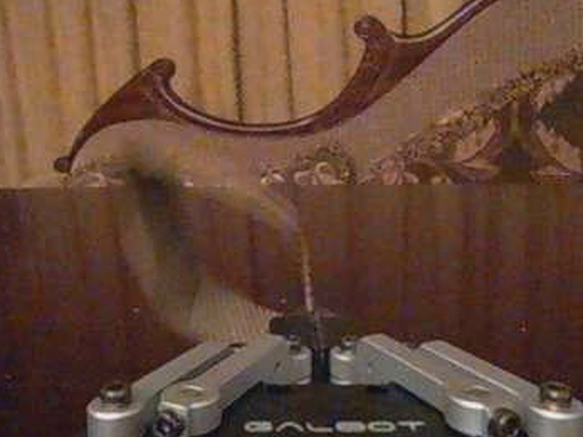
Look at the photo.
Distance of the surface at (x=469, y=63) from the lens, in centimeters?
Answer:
about 153.8 centimeters
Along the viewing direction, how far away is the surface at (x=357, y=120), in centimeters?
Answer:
about 165.5 centimeters
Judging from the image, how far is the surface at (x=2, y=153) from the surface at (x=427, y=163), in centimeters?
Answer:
about 175.8 centimeters
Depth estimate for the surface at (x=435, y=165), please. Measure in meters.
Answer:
about 1.377 meters
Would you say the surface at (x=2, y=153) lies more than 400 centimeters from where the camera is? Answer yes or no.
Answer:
no
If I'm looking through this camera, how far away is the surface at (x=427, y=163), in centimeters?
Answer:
about 138.4 centimeters
